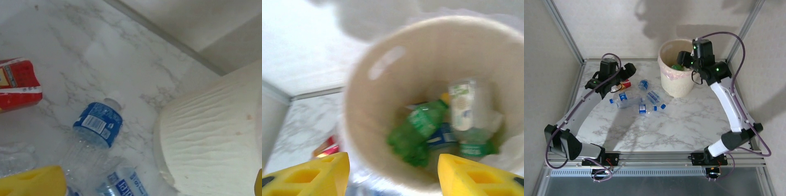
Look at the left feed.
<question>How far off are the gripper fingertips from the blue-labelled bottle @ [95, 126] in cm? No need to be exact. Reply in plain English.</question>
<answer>22 centimetres from the fingertips.</answer>
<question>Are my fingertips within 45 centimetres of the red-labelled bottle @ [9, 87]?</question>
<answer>Yes.</answer>
